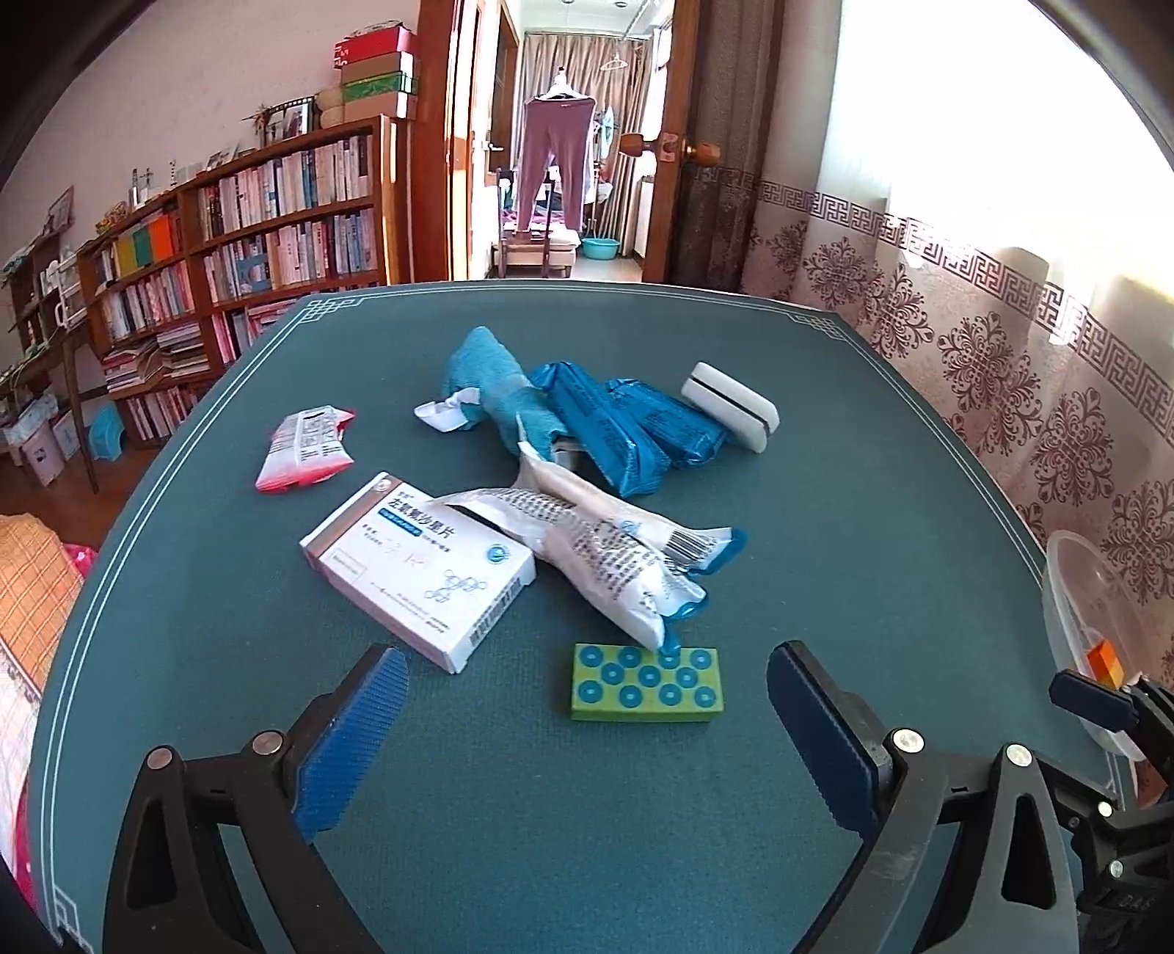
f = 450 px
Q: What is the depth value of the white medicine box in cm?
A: I'd estimate 19 centimetres.
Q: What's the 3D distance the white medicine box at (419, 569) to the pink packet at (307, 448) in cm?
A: About 12 centimetres apart.
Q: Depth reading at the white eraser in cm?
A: The depth is 27 centimetres.
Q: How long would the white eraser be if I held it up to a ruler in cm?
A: Around 7 centimetres long.
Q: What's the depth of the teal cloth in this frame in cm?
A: The depth is 26 centimetres.
